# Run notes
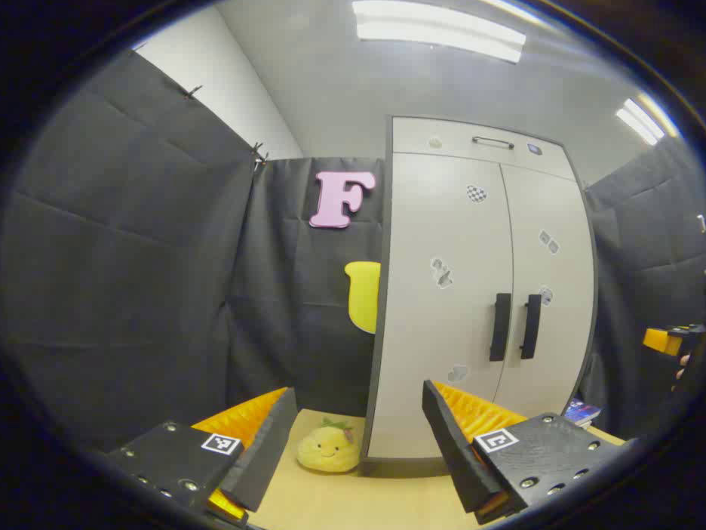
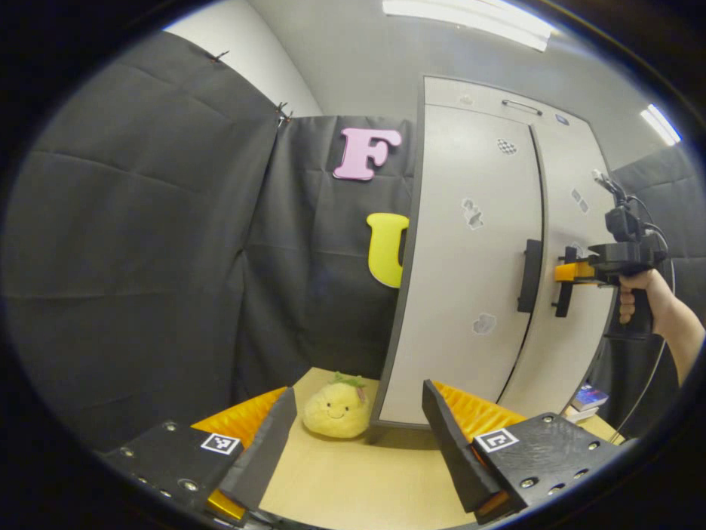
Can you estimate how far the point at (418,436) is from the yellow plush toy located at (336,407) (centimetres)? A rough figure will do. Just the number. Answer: 28
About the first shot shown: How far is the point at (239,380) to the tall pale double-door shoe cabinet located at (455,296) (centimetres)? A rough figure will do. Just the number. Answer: 108
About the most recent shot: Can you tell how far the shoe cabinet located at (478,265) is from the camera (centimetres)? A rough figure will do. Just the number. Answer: 43
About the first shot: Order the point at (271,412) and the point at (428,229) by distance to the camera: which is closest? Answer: point at (271,412)
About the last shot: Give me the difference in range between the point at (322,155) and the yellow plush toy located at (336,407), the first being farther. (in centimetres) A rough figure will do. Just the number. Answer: 47
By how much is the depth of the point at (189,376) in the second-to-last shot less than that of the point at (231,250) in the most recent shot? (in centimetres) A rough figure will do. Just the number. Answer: 26
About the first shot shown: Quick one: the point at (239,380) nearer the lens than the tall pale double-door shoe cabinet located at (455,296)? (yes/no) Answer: No
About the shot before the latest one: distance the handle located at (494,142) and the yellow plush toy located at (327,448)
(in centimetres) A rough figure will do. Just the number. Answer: 110
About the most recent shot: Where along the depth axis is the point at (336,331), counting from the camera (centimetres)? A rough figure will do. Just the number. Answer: 99
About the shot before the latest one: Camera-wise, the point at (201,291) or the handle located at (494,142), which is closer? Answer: handle located at (494,142)
